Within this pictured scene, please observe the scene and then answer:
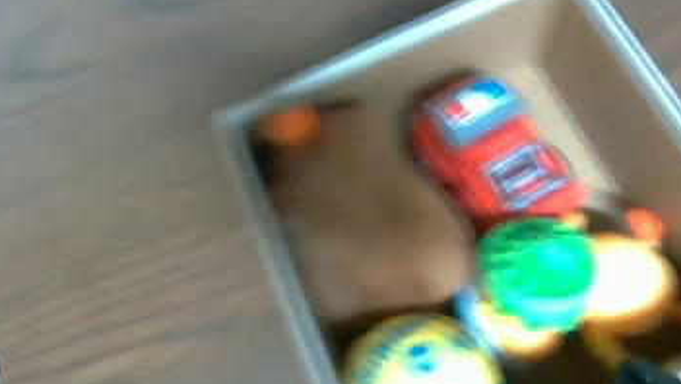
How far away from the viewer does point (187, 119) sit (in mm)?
425

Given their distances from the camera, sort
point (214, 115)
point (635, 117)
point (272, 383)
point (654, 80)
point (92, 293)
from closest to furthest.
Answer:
point (654, 80) → point (635, 117) → point (272, 383) → point (92, 293) → point (214, 115)

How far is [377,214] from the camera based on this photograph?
0.290 m

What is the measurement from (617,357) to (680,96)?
0.559 ft

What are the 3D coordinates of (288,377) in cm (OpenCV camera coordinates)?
(-3.1, 10.7, 36.7)

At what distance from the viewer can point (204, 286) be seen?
389 mm

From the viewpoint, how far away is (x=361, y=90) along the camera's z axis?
0.337m

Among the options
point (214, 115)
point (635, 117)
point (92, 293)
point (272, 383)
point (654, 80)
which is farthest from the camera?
point (214, 115)

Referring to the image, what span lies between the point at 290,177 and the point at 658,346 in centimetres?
19.5

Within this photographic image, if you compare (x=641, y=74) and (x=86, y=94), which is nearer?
(x=641, y=74)

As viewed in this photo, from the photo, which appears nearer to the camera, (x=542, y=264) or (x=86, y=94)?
(x=542, y=264)

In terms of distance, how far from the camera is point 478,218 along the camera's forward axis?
0.320 meters

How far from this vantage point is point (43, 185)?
42.4 centimetres

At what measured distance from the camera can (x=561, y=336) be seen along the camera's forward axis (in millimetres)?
342

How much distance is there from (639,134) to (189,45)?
0.964 ft

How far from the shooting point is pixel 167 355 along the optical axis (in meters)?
0.379

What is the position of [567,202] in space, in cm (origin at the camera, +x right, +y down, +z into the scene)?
(10.8, 0.5, 31.2)

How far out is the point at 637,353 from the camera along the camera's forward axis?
12.49 inches

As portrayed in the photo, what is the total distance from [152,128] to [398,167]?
0.201 m

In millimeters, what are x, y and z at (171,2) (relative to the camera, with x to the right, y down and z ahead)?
(-126, -141, 455)

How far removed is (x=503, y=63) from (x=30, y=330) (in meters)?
0.341

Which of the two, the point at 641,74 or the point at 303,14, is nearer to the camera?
the point at 641,74

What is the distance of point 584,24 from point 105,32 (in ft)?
1.081
